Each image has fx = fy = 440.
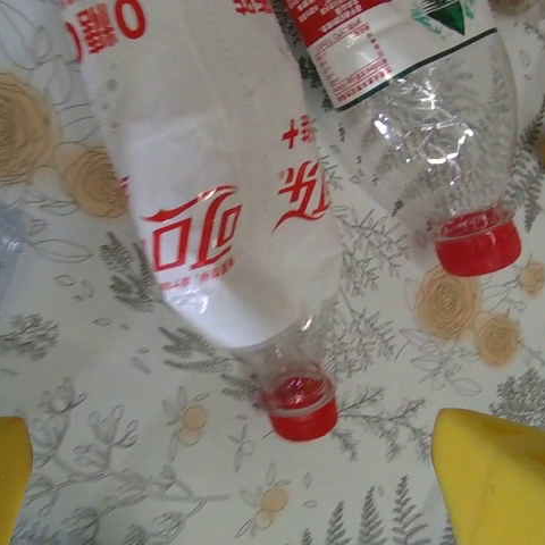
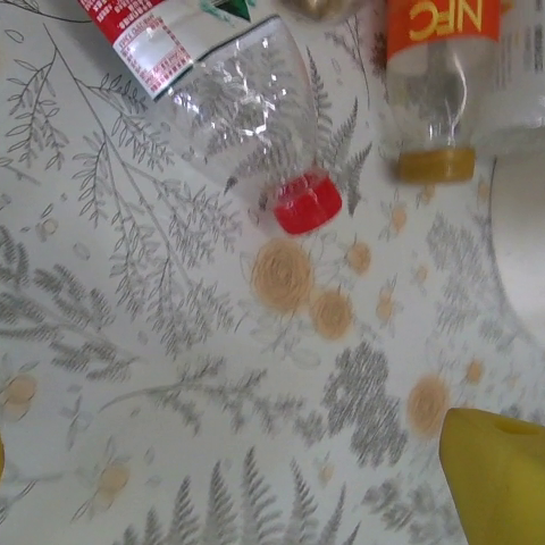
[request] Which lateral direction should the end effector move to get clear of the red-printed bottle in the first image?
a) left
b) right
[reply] a)
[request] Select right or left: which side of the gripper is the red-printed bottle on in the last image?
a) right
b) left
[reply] a)
